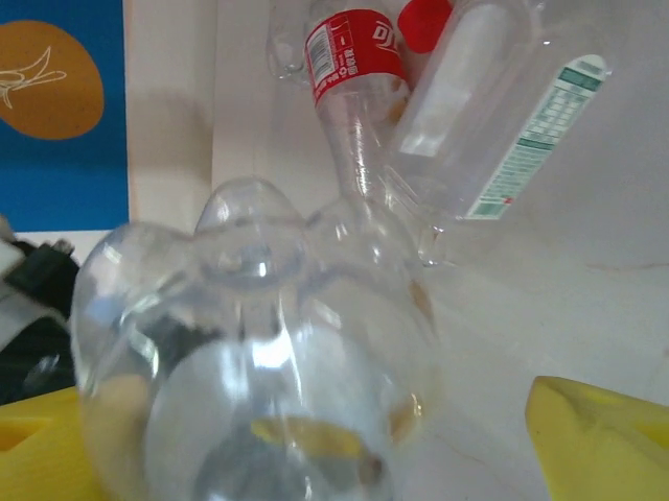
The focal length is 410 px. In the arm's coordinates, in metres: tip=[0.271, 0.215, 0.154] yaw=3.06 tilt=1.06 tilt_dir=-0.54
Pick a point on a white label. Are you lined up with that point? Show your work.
White label: at (534, 141)
Going straight down, the gripper lands at: (631, 319)
Gap right in the image ≈ -0.024 m
Gap up in the image ≈ 0.073 m
Image right, in the arm's axes = (cos(yaw), sin(yaw)) = (cos(3.06), sin(3.06)) = (-0.997, 0.082)
Image up, in the arm's axes = (-sin(yaw), cos(yaw)) = (-0.082, -0.997)
Move = gap right × image right + gap up × image up = -0.024 × (-0.997, 0.082) + 0.073 × (-0.082, -0.997) = (0.018, -0.075) m
Target = tip + move = (0.271, 0.215) + (0.018, -0.075) = (0.289, 0.140) m
Length of the move = √(0.018² + (-0.075)²) = 0.077 m
Lined up (within 0.02 m)? 0.077 ≥ 0.02, so no
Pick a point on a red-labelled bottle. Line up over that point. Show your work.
Red-labelled bottle: at (350, 57)
Going straight down, the gripper lands at: (631, 319)
Gap right in the image ≈ -0.131 m
Gap up in the image ≈ 0.137 m
Image right, in the arm's axes = (cos(yaw), sin(yaw)) = (cos(3.06), sin(3.06)) = (-0.997, 0.082)
Image up, in the arm's axes = (-sin(yaw), cos(yaw)) = (-0.082, -0.997)
Move = gap right × image right + gap up × image up = -0.131 × (-0.997, 0.082) + 0.137 × (-0.082, -0.997) = (0.119, -0.147) m
Target = tip + move = (0.271, 0.215) + (0.119, -0.147) = (0.390, 0.068) m
Length of the move = √(0.119² + (-0.147)²) = 0.189 m
Lined up already (within 0.02 m)? 0.189 ≥ 0.02, so no
